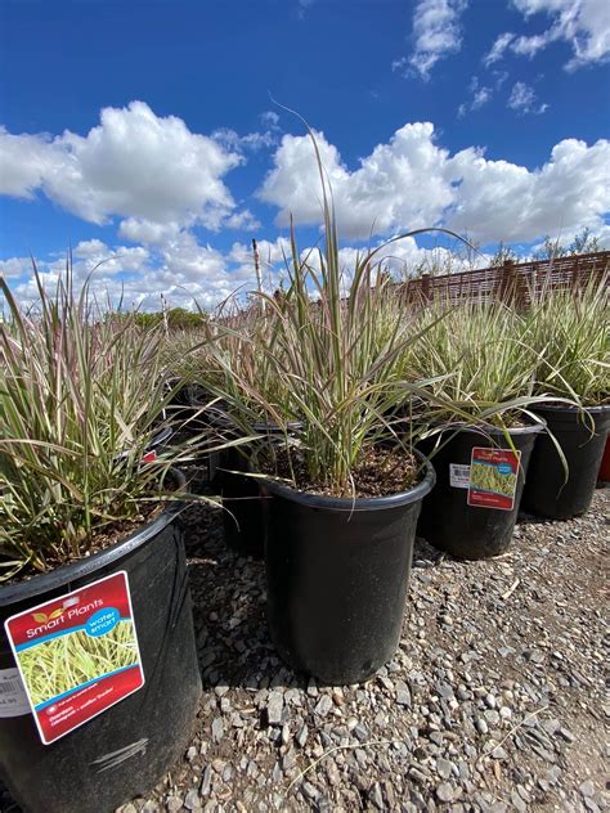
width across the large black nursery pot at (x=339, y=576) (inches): 10.9
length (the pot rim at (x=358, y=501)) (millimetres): 228
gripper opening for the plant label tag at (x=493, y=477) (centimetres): 9.5
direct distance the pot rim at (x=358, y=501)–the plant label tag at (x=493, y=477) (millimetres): 448
